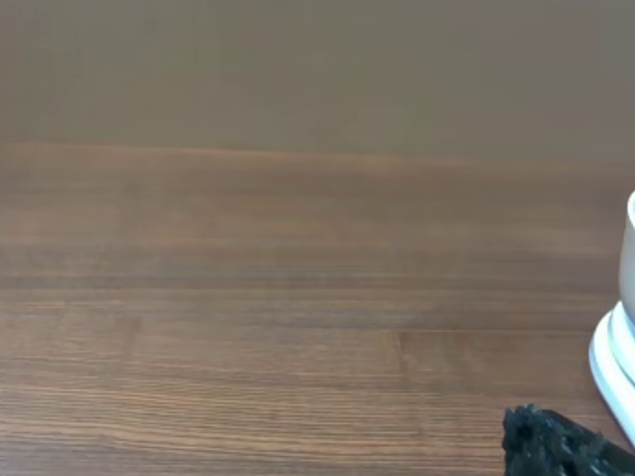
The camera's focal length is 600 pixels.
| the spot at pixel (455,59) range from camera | 23.0in |
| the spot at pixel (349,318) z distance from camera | 15.5in |
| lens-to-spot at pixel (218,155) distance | 23.4in |
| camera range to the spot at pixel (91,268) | 16.2in |
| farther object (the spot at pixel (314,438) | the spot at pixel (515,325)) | The spot at pixel (515,325) |
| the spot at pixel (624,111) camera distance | 24.7in |
